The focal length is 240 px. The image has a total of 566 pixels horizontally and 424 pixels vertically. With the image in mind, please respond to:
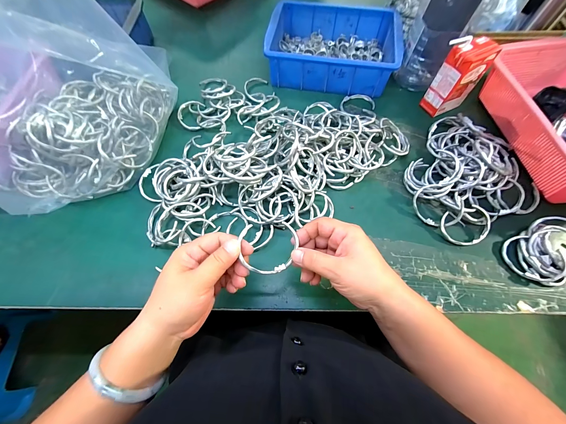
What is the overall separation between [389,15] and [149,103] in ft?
1.61

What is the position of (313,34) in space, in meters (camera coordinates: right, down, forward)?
(0.065, -0.384, 0.519)

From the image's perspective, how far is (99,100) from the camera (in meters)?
0.37

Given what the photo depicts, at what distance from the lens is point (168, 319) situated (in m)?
0.21

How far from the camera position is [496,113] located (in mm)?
425

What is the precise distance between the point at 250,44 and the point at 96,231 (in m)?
0.50

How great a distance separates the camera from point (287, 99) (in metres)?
0.47

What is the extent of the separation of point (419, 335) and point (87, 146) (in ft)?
1.55

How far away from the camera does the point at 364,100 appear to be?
0.46 m

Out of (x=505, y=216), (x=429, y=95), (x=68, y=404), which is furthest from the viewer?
(x=429, y=95)

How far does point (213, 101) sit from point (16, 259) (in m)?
0.39

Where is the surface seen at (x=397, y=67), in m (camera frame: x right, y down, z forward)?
(0.195, -0.246, 0.410)

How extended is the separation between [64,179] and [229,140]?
0.26 meters

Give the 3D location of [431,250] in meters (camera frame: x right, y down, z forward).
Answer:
(0.214, 0.056, 0.346)

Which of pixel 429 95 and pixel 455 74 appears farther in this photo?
pixel 429 95

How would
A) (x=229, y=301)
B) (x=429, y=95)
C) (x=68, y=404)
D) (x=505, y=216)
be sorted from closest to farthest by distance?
1. (x=68, y=404)
2. (x=229, y=301)
3. (x=505, y=216)
4. (x=429, y=95)

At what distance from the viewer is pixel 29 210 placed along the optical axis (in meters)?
0.34

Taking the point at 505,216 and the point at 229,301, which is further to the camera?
the point at 505,216

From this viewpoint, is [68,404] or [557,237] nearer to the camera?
[68,404]

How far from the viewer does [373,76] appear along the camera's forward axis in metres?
0.43

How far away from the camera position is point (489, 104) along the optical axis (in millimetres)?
437

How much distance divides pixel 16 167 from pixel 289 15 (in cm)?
55.2

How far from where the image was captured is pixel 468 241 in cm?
34.7
